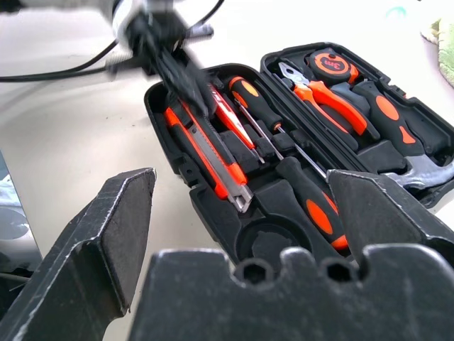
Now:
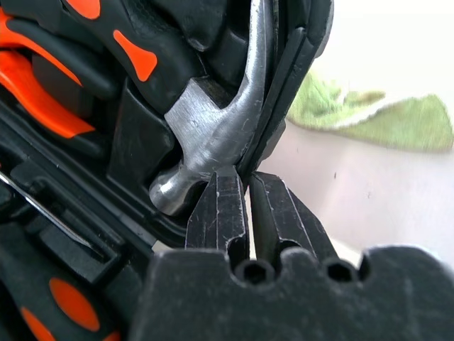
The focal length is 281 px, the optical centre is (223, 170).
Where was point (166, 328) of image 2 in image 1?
on the gripper
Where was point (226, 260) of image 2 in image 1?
on the gripper
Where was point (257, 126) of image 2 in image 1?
out of view
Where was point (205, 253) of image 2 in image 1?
on the gripper
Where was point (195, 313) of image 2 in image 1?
on the gripper
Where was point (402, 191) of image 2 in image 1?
out of view
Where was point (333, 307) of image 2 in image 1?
on the gripper
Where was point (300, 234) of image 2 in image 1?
on the gripper
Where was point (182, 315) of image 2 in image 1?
on the gripper
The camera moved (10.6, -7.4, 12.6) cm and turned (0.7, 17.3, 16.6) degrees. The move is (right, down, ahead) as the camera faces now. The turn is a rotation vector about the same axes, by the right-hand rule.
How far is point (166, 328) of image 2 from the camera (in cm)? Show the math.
Match in image 1: it moves with the camera, so can't triangulate
Estimated depth ≈ 4.8 cm
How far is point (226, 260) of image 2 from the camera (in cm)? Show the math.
Match in image 1: it moves with the camera, so can't triangulate
Estimated depth ≈ 6.1 cm
